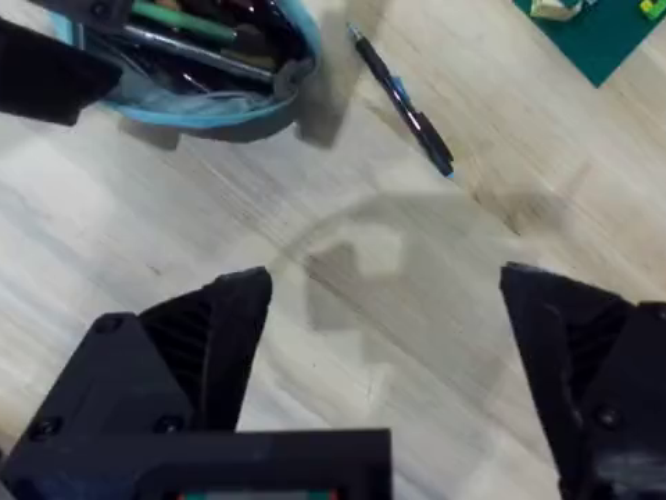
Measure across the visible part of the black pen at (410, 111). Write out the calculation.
Actual span: about 14.3 cm
Edges: (352, 25), (453, 174)
Span in the image = sqrt((453 - 352)^2 + (174 - 25)^2) = 180 px
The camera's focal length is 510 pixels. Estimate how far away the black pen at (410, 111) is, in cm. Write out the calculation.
Depth = focal length * actual span / span in the image = 510 * 14.3 / 180 = 40.5 cm
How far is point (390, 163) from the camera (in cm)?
41.7
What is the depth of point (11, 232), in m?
0.405
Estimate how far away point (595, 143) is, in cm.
42.4
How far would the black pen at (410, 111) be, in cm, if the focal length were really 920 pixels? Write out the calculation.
Depth = focal length * actual span / span in the image = 920 * 14.3 / 180 = 73.1 cm
